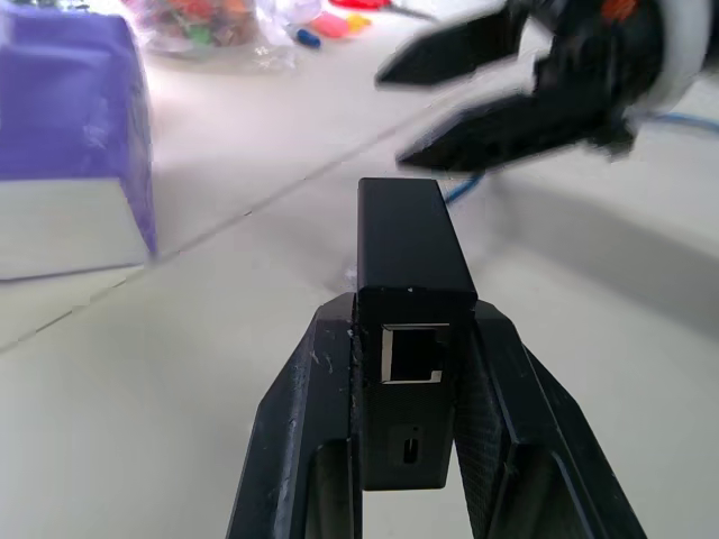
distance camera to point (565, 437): 60 millimetres
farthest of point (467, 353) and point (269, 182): point (269, 182)
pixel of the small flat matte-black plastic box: (411, 285)
